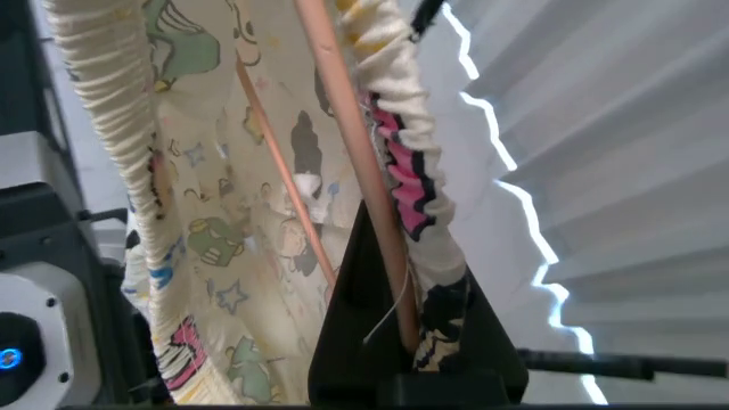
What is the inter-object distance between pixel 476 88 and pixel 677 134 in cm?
75.2

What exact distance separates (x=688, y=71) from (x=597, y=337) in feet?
3.069

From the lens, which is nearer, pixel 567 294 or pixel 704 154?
pixel 704 154

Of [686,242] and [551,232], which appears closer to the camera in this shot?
[686,242]

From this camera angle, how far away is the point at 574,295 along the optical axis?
4.467 feet

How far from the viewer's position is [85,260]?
12.93 inches

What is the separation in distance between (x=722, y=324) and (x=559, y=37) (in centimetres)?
99.4

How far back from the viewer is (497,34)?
1561 millimetres

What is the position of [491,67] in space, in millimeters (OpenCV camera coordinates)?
(559, -597, 1582)

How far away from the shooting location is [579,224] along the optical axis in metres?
1.363

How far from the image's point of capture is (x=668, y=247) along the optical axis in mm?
1059

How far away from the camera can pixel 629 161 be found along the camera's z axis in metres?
1.156

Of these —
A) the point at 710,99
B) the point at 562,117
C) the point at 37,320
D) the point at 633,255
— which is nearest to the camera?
the point at 37,320

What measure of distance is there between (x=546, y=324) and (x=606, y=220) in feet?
1.398

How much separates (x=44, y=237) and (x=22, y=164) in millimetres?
65

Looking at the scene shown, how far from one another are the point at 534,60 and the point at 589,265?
0.776 m

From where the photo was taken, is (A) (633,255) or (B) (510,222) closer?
(A) (633,255)

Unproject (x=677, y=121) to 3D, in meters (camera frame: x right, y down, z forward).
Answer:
(0.883, -0.237, 1.017)

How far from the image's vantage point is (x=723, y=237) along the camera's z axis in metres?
0.942

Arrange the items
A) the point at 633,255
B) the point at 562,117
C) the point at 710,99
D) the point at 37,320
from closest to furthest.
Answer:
the point at 37,320 → the point at 710,99 → the point at 633,255 → the point at 562,117

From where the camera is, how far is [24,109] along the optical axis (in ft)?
1.071

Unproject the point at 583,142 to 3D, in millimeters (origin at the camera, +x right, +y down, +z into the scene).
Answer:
(752, -213, 1238)

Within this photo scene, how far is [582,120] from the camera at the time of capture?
128.0 centimetres
